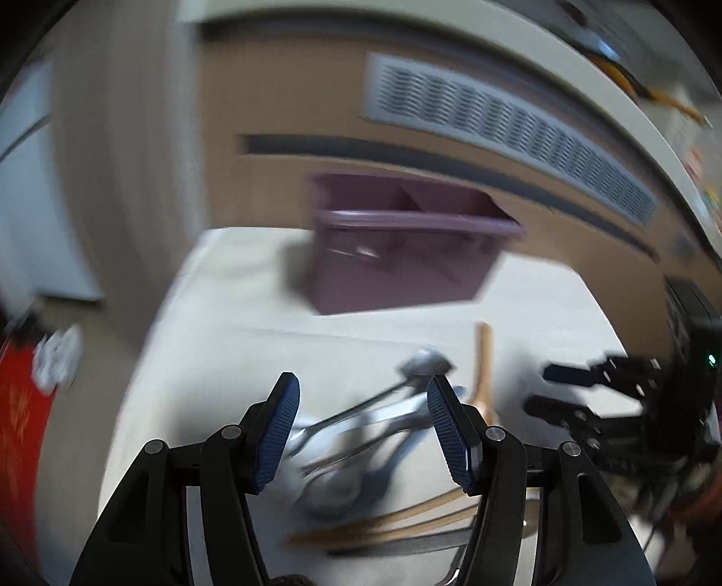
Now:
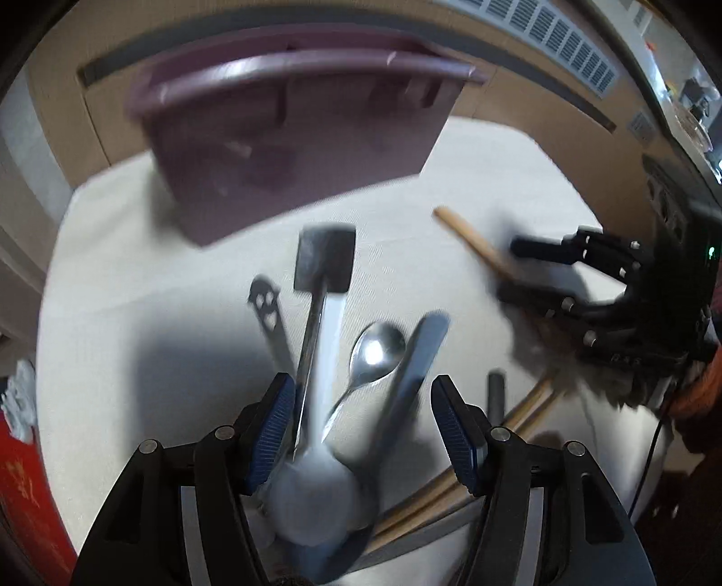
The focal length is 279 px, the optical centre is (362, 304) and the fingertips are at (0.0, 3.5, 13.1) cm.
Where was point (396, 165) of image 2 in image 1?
[458, 291]
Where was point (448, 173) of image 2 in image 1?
[497, 301]
